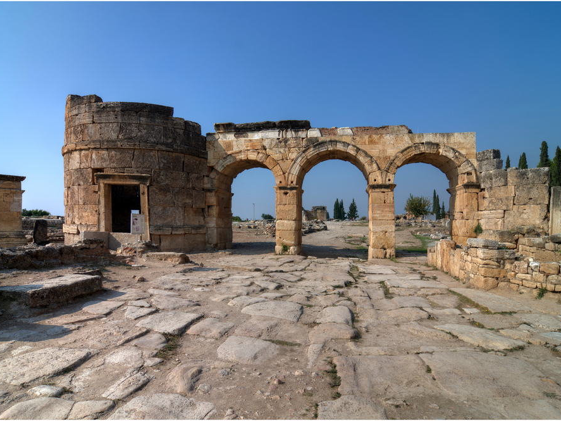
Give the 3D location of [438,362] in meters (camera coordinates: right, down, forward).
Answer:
(1.37, 1.31, 2.52)

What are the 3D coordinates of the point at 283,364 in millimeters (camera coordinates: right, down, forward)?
(25, 1329, 2551)

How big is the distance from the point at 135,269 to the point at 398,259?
24.9ft

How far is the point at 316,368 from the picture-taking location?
248 centimetres

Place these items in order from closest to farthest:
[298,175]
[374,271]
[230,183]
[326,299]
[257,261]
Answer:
[326,299]
[374,271]
[257,261]
[298,175]
[230,183]

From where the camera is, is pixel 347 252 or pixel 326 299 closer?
pixel 326 299

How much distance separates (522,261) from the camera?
482cm

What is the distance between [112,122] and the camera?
9.94 meters

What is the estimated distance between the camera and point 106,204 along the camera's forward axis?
9.98m

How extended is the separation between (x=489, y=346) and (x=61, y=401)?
362cm

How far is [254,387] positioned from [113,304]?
2.64m

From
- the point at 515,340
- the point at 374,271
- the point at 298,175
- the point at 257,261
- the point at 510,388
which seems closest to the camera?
the point at 510,388

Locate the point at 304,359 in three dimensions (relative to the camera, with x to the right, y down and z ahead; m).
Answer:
(0.22, 1.33, 2.64)

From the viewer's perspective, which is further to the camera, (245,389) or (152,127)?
(152,127)

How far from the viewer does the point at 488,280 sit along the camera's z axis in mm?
5060

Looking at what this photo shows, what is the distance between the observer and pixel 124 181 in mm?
9965

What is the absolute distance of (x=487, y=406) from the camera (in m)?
1.96

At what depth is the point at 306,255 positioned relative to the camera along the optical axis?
10734 millimetres

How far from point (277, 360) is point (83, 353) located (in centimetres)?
168

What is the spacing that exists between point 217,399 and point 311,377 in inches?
29.0

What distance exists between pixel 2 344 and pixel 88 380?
115 cm

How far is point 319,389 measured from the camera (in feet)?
7.17
